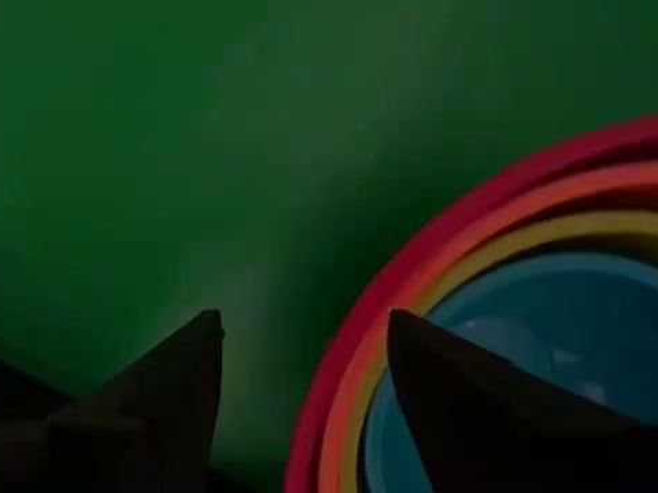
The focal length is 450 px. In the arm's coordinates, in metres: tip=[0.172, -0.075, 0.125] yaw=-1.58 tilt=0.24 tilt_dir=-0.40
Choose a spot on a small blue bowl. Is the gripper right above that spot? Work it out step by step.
Small blue bowl: at (594, 321)
Where the gripper would land: (268, 257)
Offset right in the image ≈ 0.128 m
Offset up in the image ≈ -0.019 m
Image right, in the arm's axes = (cos(yaw), sin(yaw)) = (cos(-1.58), sin(-1.58)) = (-0.009, -1.000)
Image up, in the arm's axes = (-sin(yaw), cos(yaw)) = (1.000, -0.009)
Move = offset right × image right + offset up × image up = 0.128 × (-0.009, -1.000) + (-0.019) × (1.000, -0.009) = (-0.020, -0.128) m
Target = tip + move = (0.172, -0.075) + (-0.020, -0.128) = (0.152, -0.203) m
Distance to move = √((-0.020)² + (-0.128)²) = 0.130 m
Lined up (within 0.02 m)? 0.130 ≥ 0.02, so no
